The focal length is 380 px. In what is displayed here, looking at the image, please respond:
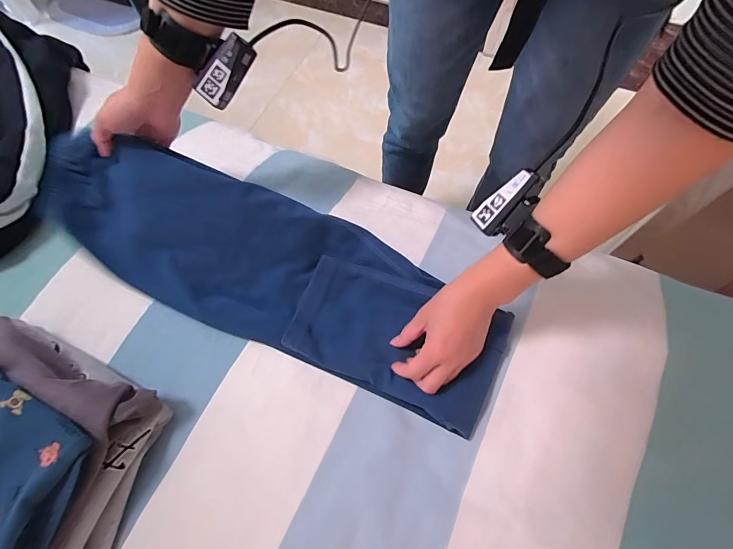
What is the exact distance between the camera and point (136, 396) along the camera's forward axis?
1.296ft

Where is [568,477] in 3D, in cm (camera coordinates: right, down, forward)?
(21.1, 21.2, 39.5)

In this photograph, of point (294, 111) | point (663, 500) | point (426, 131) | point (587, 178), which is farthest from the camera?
point (294, 111)

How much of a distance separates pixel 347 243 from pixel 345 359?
143mm

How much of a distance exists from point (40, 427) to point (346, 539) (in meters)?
0.307

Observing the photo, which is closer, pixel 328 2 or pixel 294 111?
pixel 294 111

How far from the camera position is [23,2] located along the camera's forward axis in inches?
60.33

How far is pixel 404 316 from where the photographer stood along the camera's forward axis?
0.452 m

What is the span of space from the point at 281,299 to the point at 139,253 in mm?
201

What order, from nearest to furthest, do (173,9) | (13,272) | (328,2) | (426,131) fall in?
(173,9) → (13,272) → (426,131) → (328,2)

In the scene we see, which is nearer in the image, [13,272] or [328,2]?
[13,272]

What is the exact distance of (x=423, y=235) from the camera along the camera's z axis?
53.2 cm

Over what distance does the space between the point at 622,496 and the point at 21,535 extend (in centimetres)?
55.8

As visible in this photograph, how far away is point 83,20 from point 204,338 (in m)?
1.840

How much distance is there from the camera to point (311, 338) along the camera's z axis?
0.445 metres

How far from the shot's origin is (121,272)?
0.518 metres

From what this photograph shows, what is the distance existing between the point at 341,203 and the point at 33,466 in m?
0.442

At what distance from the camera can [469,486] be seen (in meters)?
0.400

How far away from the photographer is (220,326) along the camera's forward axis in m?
0.487

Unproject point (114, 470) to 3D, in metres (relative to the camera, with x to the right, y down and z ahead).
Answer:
(-0.255, 0.199, 0.384)

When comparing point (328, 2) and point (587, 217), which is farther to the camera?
point (328, 2)

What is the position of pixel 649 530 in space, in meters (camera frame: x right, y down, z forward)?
(0.324, 0.293, 0.434)

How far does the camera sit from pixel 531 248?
0.324 m
